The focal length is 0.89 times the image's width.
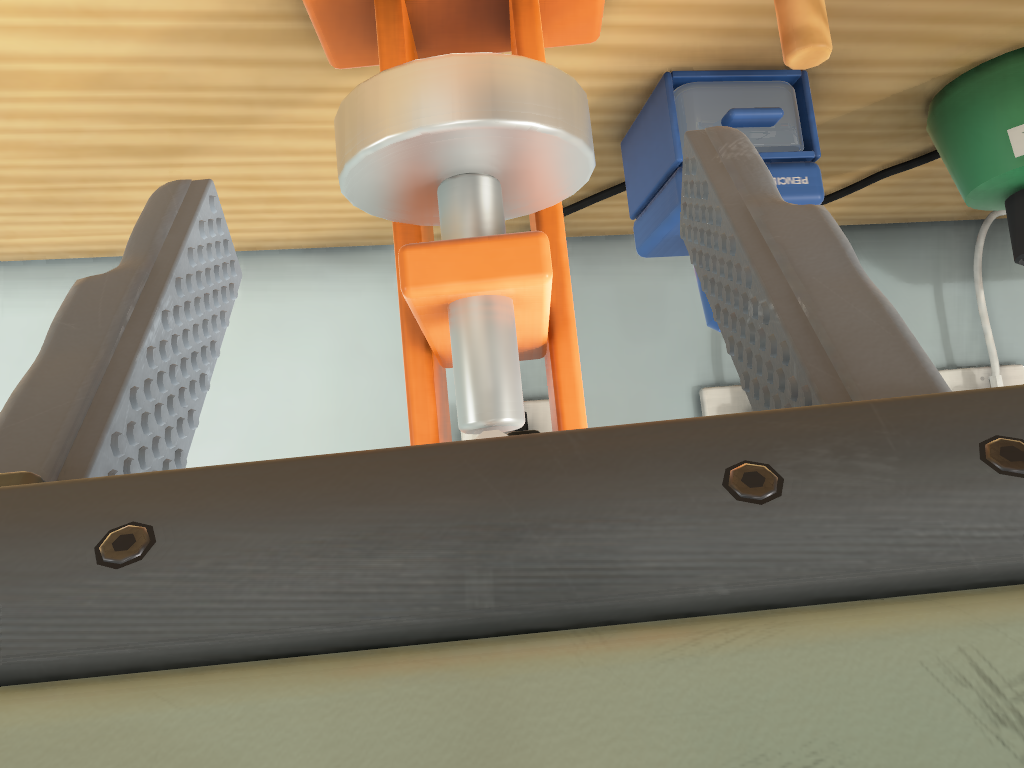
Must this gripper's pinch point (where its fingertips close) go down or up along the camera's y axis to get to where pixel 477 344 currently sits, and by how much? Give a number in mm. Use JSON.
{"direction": "down", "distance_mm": 21}

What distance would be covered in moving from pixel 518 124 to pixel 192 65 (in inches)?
10.25

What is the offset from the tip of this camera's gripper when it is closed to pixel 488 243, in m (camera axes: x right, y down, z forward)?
(0.004, -0.005, 0.076)

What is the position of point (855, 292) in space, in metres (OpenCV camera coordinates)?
(0.043, -0.011, 0.113)

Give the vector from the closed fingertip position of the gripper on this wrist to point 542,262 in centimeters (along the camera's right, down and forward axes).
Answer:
(1.8, 0.0, 7.5)

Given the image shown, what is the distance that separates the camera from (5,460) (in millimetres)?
101

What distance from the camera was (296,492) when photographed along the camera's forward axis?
0.08m

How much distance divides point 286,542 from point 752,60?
45.7cm

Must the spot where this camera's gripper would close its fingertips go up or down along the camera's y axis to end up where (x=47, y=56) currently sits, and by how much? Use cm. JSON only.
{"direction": "up", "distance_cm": 11.3}

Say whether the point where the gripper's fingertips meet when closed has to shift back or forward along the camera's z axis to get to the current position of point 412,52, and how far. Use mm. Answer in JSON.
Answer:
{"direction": "forward", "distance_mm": 200}

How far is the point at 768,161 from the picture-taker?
0.47 metres

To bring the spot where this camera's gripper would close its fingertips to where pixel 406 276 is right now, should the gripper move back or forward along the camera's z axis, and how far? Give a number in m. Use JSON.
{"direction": "forward", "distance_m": 0.076}

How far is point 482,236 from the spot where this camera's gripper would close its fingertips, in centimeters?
7.8

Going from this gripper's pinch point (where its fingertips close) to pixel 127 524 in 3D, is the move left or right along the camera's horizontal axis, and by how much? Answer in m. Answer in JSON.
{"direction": "left", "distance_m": 0.021}

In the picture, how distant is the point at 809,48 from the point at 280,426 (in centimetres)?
46.9

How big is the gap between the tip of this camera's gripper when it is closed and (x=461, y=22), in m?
0.24

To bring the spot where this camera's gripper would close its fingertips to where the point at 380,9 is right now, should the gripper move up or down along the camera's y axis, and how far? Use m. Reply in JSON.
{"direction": "up", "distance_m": 0.104}

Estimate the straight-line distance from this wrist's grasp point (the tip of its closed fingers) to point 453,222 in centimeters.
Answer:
8.6

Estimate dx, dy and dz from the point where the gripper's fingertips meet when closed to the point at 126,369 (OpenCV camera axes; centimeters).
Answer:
(-3.8, 3.0, -4.7)

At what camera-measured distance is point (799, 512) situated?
0.07 meters
